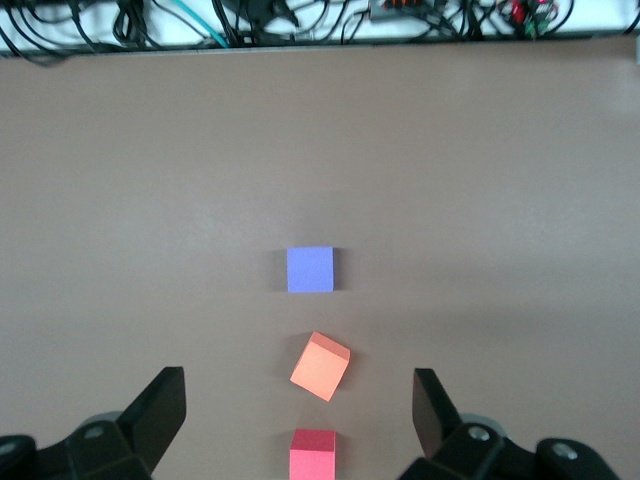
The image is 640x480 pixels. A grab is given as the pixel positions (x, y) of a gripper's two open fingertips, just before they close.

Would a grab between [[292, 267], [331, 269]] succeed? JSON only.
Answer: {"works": false, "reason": "too_narrow"}

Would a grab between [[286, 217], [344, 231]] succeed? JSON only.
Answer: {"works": false, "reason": "misses"}

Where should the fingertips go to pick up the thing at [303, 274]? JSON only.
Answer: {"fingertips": [[283, 268], [340, 268]]}

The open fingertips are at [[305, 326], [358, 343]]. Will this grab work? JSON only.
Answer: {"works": false, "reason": "slips"}

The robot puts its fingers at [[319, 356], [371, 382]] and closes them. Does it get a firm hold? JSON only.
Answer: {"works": false, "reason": "finger_hits_object"}

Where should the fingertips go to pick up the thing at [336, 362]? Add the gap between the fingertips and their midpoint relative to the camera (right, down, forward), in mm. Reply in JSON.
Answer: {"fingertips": [[295, 350], [346, 377]], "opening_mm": 81, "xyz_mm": [-3, 169, 549]}

